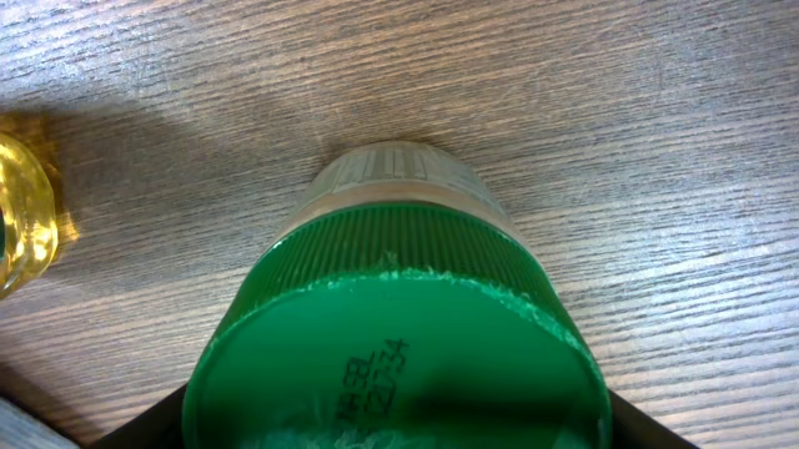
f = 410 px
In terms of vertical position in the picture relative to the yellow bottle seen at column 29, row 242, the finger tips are further down.
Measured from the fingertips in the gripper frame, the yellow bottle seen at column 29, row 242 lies 0.12 meters to the left, 0.01 meters up and 0.04 meters forward.
